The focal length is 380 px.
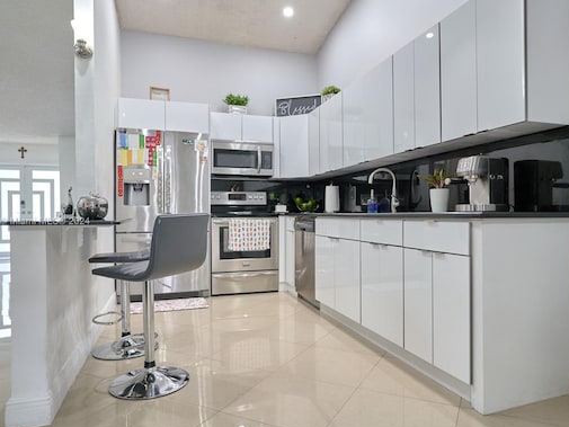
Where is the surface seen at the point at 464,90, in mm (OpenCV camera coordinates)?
(1047, -711, 2158)

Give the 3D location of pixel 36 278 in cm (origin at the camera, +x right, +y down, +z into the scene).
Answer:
(-112, 30, 178)

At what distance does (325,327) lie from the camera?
310 cm

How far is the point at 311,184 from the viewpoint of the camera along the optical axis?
205 inches

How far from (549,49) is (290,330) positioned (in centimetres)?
248

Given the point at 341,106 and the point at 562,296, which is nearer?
the point at 562,296

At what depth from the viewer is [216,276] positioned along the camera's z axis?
4374 millimetres

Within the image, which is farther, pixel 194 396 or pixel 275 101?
pixel 275 101

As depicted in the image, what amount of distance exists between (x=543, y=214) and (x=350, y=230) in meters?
1.34

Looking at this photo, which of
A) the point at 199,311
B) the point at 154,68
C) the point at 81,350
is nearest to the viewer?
the point at 81,350

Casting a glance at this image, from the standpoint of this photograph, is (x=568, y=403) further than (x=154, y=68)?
No

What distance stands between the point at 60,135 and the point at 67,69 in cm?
485

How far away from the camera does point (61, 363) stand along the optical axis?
2.01 metres

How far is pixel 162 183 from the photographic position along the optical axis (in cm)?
420

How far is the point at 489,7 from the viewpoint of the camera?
1963 mm

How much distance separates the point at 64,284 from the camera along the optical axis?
2110 mm

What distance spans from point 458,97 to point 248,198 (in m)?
3.07

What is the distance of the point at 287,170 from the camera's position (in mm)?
4804

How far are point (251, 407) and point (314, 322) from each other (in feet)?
4.91

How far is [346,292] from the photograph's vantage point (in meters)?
2.92

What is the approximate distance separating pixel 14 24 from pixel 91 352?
257 centimetres

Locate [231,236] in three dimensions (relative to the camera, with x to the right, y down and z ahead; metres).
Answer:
(-0.60, 0.26, 4.36)

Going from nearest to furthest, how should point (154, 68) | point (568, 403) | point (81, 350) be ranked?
point (568, 403) < point (81, 350) < point (154, 68)
